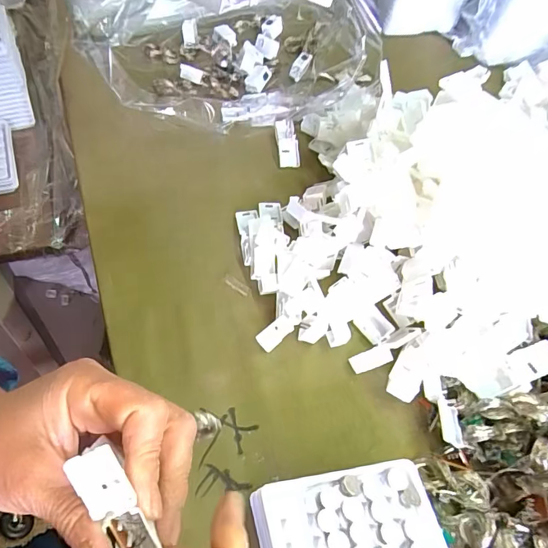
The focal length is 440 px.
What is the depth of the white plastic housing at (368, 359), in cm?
31.4
